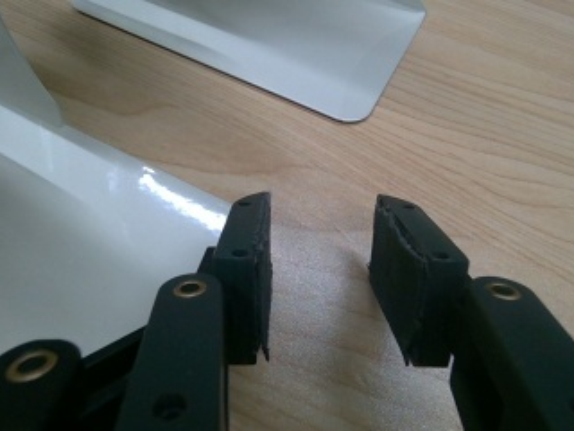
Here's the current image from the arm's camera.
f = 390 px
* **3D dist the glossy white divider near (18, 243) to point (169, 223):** 4 centimetres
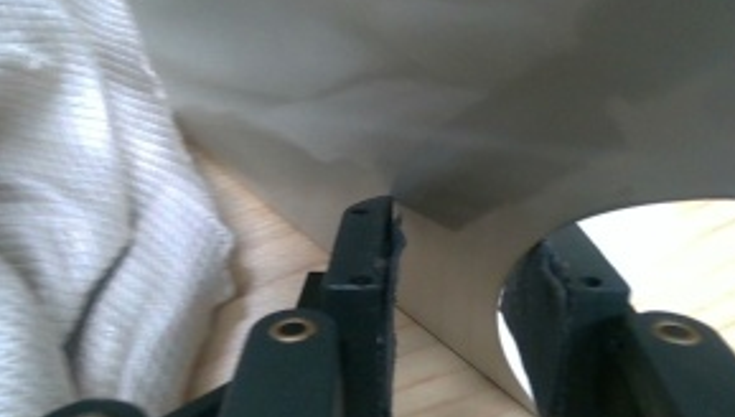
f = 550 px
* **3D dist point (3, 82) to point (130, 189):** 4 centimetres
